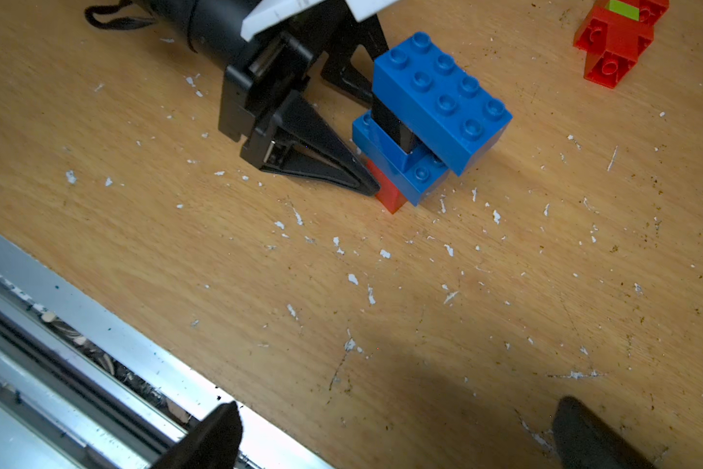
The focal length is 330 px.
TCP to the metal rail @ column 70, row 347 along tool axis (centimetres) = 9.6
gripper move toward the lime green brick @ column 623, row 8 (centimetres; count right and up and forward as positive) = +23.0, +12.9, +32.4
the red brick @ column 386, row 197 gripper-relative location (centimetres; use signs: + is right and up and forward) = -0.4, +0.2, +16.4
the black brick @ column 391, row 127 separation from fingertips (centimetres) = 14.0
hand lateral shift for the metal rail @ column 70, row 347 (centimetres; use signs: + is right) = -21.2
